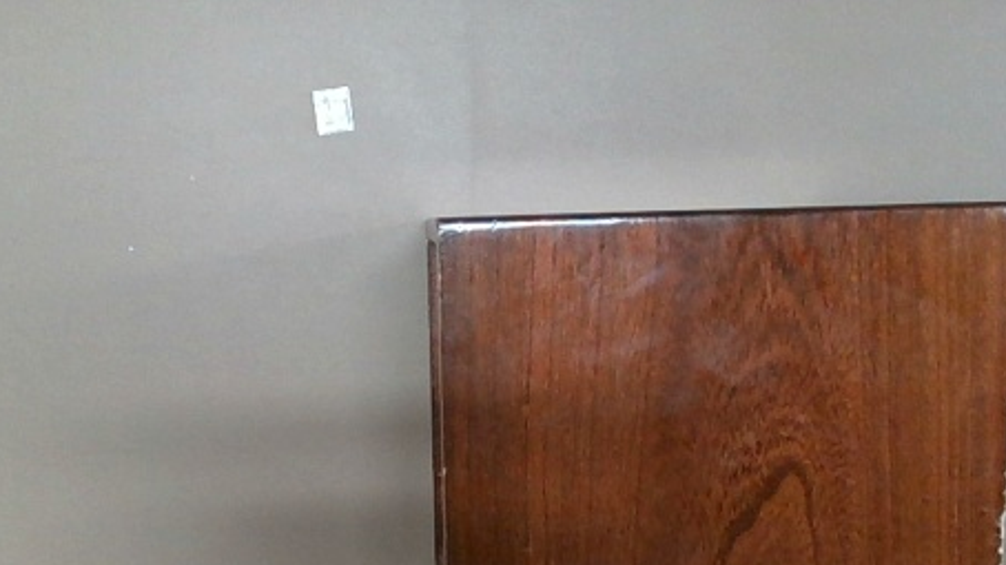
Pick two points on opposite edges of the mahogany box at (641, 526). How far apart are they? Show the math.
Physical size ~ 25.9 cm
Endpoints: (435, 526), (1002, 526)
Size in pixels = 1002 - 435 = 567 px
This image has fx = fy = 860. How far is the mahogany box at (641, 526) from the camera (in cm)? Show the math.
Depth = focal length * physical size / size in pixels = 860 * 25.9 / 567 = 39.3 cm
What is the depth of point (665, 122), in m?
0.571
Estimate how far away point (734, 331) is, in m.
0.377
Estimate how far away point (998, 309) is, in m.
0.376
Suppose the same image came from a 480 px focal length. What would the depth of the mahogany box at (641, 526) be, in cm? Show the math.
Depth = focal length * physical size / size in pixels = 480 * 25.9 / 567 = 21.9 cm
